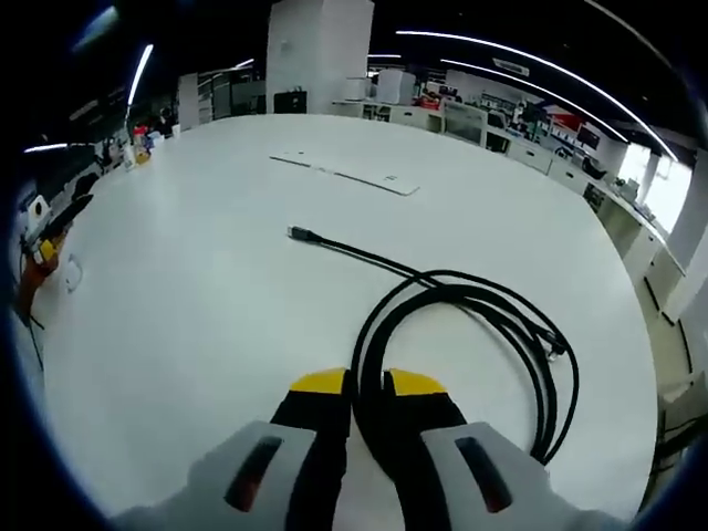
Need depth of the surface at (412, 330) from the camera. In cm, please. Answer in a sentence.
Seen from the camera, the surface at (412, 330) lies at a depth of 15.3 cm.
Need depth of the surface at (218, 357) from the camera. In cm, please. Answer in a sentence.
Seen from the camera, the surface at (218, 357) lies at a depth of 12.4 cm.
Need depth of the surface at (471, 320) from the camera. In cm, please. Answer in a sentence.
Seen from the camera, the surface at (471, 320) lies at a depth of 16.1 cm.
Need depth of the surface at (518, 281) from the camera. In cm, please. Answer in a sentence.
Seen from the camera, the surface at (518, 281) lies at a depth of 19.5 cm.
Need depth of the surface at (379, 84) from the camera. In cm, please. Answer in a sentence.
Seen from the camera, the surface at (379, 84) lies at a depth of 186.0 cm.
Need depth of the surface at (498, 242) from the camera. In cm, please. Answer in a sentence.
Seen from the camera, the surface at (498, 242) lies at a depth of 23.8 cm.
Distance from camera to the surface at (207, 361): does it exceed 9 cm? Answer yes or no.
Yes.
